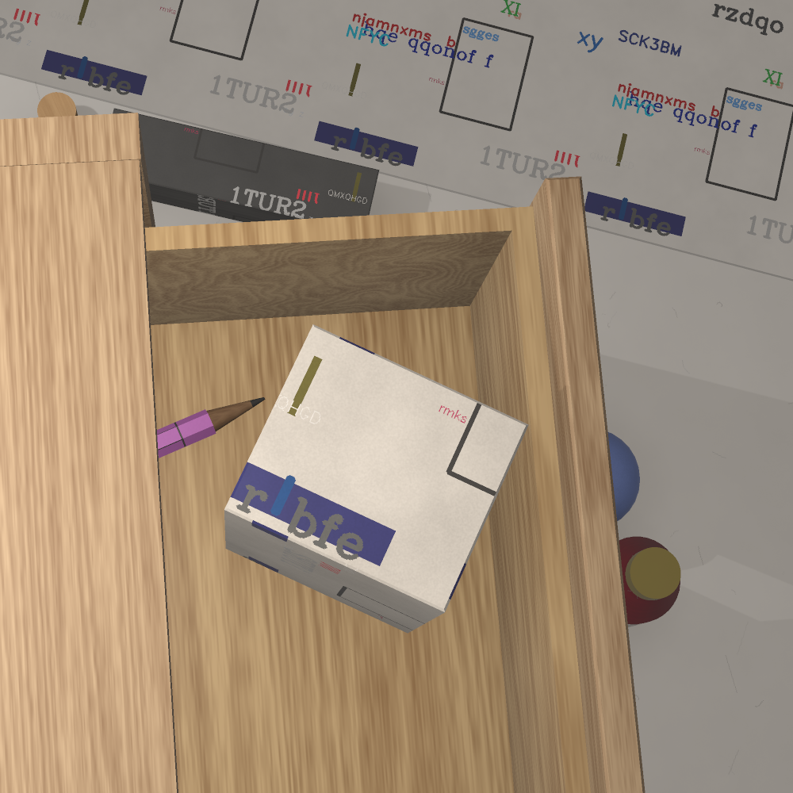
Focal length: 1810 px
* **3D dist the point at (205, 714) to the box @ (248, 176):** 571 millimetres.
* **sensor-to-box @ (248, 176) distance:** 1189 millimetres.
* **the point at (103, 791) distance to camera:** 526 millimetres.
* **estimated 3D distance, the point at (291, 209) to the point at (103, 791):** 703 millimetres.
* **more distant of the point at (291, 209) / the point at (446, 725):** The point at (291, 209).
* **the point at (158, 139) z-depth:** 1189 millimetres.
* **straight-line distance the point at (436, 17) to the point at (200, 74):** 293 millimetres.
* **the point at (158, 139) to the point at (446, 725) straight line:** 604 millimetres.
